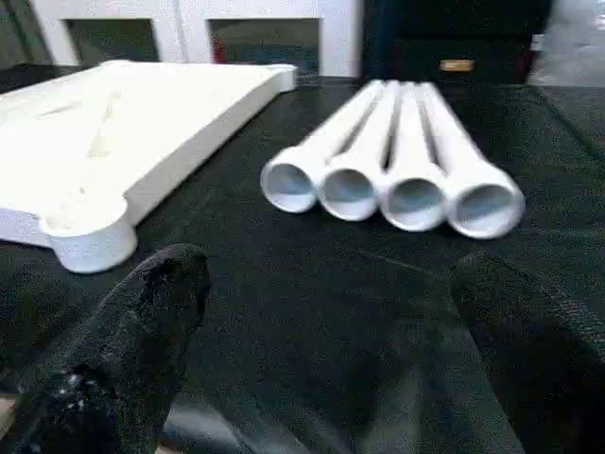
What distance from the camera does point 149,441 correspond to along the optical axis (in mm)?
70

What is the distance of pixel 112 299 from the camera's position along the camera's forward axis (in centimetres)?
7.1

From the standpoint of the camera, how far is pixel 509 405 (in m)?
0.077

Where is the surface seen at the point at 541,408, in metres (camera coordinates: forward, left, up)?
(0.069, -0.044, -0.033)

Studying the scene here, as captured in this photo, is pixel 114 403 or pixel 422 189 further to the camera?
pixel 422 189

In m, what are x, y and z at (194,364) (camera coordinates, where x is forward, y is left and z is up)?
(0.209, 0.061, -0.076)

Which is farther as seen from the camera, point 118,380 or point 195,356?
point 195,356

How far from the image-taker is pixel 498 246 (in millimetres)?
290

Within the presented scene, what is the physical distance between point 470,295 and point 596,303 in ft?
0.712

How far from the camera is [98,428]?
2.19 inches

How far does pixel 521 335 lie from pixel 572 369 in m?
0.011

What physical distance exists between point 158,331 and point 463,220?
277 mm

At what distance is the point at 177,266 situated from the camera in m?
0.084

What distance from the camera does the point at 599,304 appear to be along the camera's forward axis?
0.240 meters

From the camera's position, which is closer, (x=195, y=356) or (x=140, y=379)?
(x=140, y=379)

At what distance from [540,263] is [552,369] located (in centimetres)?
24.7

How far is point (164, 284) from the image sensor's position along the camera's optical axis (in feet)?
0.257
